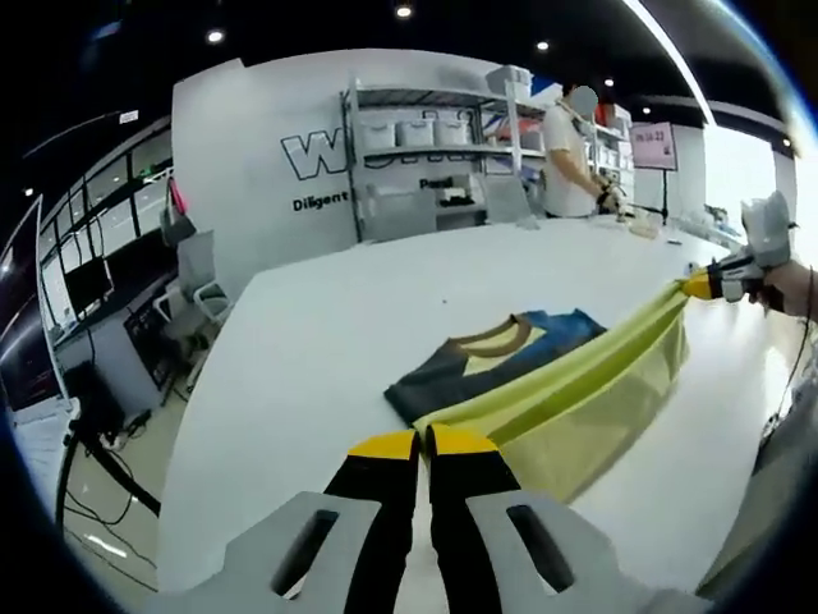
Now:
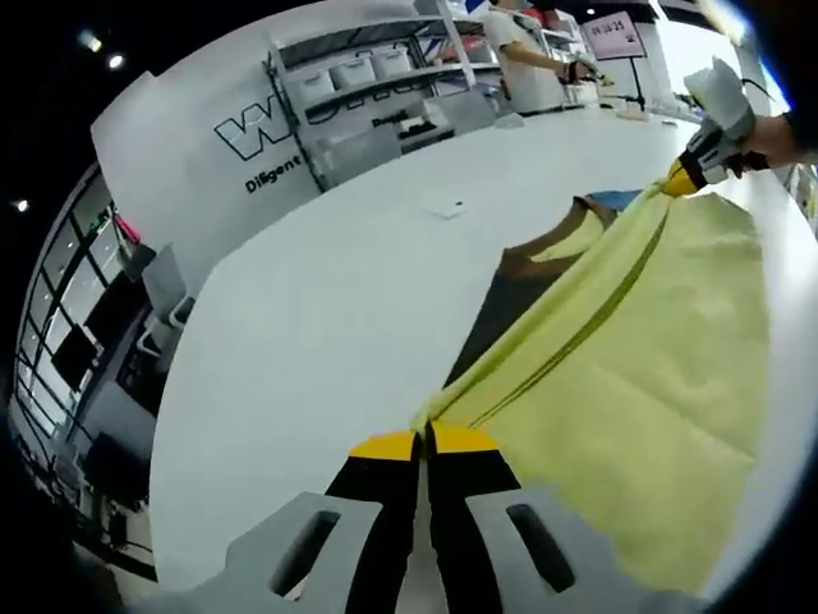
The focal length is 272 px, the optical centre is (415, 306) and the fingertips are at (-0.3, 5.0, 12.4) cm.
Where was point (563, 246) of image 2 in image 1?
[484, 342]
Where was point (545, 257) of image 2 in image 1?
[468, 346]
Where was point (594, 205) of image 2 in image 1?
[521, 321]
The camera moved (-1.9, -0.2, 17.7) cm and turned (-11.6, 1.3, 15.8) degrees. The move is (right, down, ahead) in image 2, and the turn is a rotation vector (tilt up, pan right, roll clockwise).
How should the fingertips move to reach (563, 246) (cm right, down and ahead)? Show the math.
Same point in image 1: (484, 342)
Lens distortion: too large to triangulate
Estimated depth ≈ 19.1 cm
Right of the camera ≈ 11.8 cm
Down from the camera ≈ -4.8 cm
From the fingertips = (right, down, depth) − fingertips = (11.8, -4.8, 19.1) − (-0.3, 5.0, 12.4) = (12.1, -9.8, 6.7) cm
Would closing now pinch that exact spot? no
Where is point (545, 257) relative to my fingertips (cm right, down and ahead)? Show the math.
Same point in image 1: (468, 346)
Lens distortion: too large to triangulate
Estimated depth ≈ 18.7 cm
Right of the camera ≈ 9.8 cm
Down from the camera ≈ -3.7 cm
From the fingertips = (right, down, depth) − fingertips = (9.8, -3.7, 18.7) − (-0.3, 5.0, 12.4) = (10.1, -8.7, 6.3) cm
Would closing now pinch that exact spot? no
